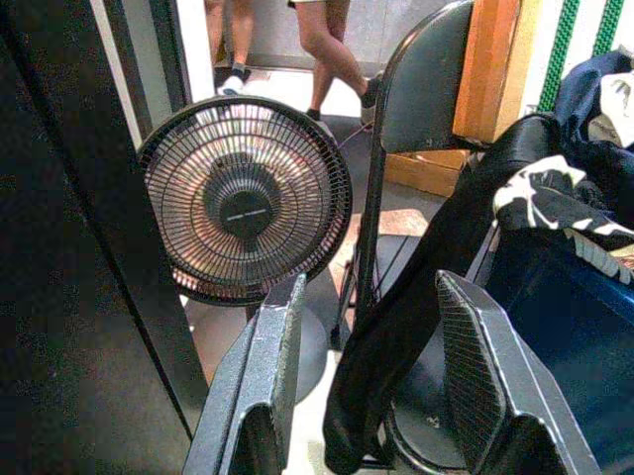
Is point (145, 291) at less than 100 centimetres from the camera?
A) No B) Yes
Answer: B
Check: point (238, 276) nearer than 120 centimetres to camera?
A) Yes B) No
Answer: A
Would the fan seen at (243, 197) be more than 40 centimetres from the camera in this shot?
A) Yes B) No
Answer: A
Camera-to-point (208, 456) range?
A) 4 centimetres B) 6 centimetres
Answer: B
